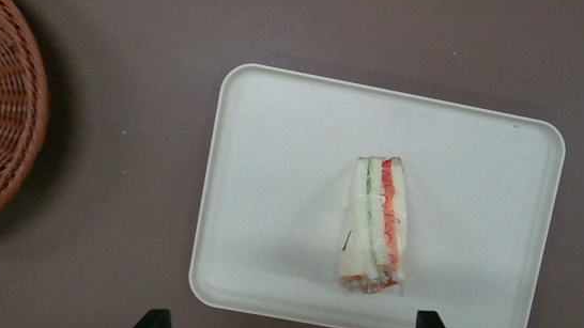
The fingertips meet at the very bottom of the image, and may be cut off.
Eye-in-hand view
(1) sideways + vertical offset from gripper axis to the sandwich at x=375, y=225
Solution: right: 6.4 centimeters; down: 3.7 centimeters
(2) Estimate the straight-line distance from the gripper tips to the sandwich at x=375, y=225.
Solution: approx. 27.6 centimeters
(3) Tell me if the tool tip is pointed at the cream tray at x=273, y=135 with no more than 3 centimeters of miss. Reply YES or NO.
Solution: NO
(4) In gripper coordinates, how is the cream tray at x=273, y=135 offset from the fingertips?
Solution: left: 4.5 centimeters; up: 5.5 centimeters; forward: 29.9 centimeters
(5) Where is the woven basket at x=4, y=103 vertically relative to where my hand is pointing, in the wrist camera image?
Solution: up: 9.0 centimeters
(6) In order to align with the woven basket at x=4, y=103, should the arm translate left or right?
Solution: left
